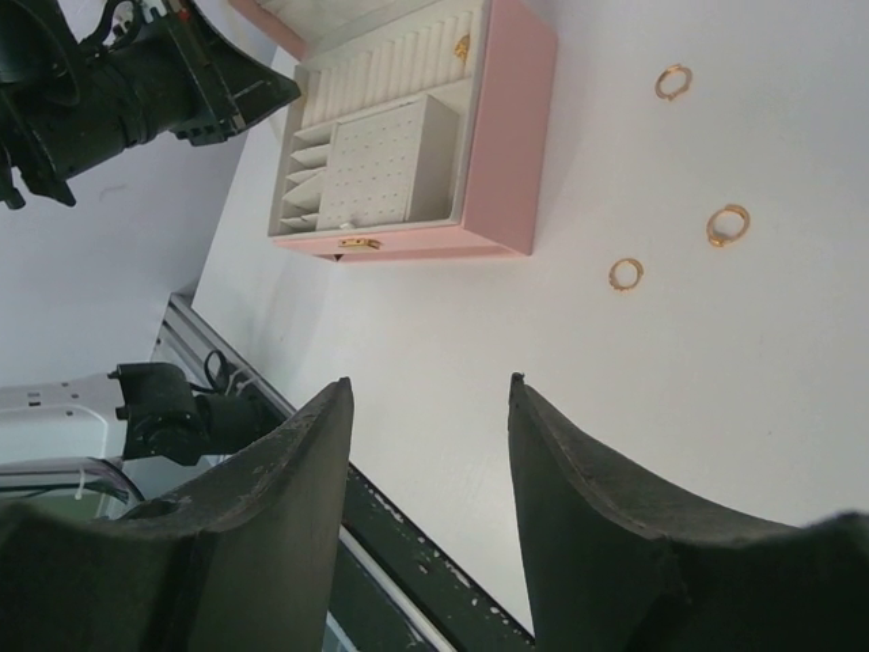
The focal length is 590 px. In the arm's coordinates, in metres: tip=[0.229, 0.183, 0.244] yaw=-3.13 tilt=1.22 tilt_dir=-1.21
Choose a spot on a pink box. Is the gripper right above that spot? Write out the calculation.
Pink box: at (389, 53)
Going straight down, the gripper lands at: (729, 414)
Error right in the image ≈ -0.208 m
Error up in the image ≈ 0.288 m
Image right, in the arm's axes = (cos(yaw), sin(yaw)) = (cos(-3.13), sin(-3.13)) = (-1.000, -0.012)
Image up, in the arm's axes = (-sin(yaw), cos(yaw)) = (0.012, -1.000)
Move = error right × image right + error up × image up = -0.208 × (-1.000, -0.012) + 0.288 × (0.012, -1.000) = (0.211, -0.286) m
Target = tip + move = (0.229, 0.183) + (0.211, -0.286) = (0.440, -0.103) m
Length of the move = √(0.211² + (-0.286)²) = 0.355 m
Lined up (within 0.02 m)? 0.355 ≥ 0.02, so no
